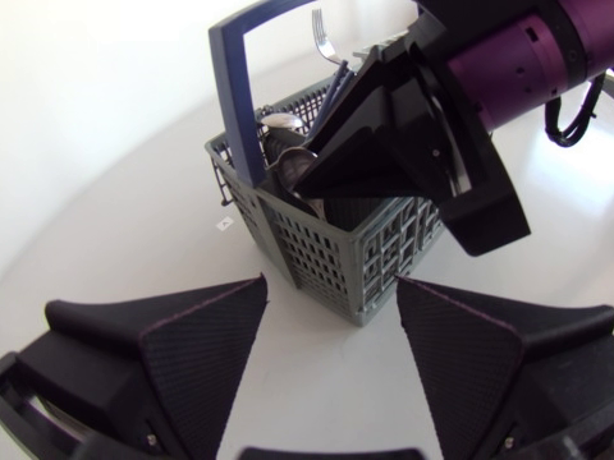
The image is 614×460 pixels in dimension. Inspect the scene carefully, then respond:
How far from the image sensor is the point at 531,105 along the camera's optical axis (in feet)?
0.27

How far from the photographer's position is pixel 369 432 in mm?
159

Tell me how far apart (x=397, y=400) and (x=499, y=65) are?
7.99 inches

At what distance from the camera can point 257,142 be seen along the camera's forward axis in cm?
14.5

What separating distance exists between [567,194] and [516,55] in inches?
11.81

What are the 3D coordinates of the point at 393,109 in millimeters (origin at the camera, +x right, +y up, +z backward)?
(31, 44, -96)

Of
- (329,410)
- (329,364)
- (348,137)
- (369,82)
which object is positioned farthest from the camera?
(329,364)

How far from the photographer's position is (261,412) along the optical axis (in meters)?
0.18

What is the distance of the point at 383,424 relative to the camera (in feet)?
0.53

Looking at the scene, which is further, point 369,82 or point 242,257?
point 242,257

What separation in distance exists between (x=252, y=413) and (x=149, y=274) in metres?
0.19

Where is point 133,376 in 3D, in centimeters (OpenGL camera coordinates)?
(-3.1, -2.6, -4.0)

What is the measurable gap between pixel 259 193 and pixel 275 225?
0.088 ft

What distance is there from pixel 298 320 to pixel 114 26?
1.996ft

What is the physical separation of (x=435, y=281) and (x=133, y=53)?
0.64 meters

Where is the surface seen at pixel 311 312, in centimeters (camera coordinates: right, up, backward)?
(0.3, -6.8, -23.1)

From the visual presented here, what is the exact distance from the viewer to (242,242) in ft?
0.97

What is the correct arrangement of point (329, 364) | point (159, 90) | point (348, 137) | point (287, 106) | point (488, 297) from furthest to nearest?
point (159, 90), point (287, 106), point (329, 364), point (348, 137), point (488, 297)

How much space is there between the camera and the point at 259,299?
0.10 meters

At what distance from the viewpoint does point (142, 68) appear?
0.46m

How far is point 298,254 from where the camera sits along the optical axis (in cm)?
18.8

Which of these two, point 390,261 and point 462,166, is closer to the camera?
point 462,166

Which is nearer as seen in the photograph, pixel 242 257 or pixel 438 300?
pixel 438 300
